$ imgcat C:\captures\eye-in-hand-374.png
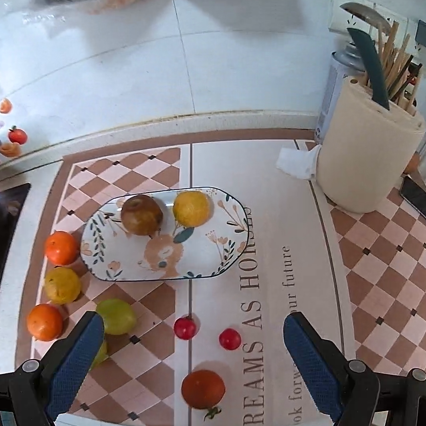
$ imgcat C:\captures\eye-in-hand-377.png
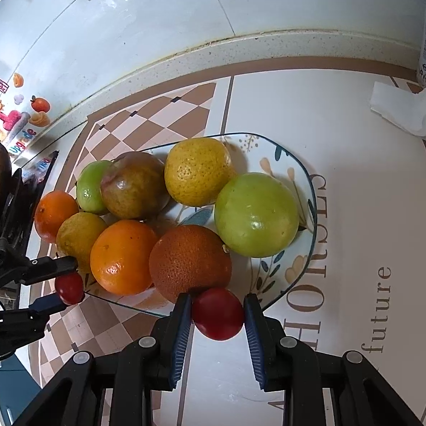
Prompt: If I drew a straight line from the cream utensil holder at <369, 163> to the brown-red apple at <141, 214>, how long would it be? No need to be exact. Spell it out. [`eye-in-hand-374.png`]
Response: Fourteen inches.

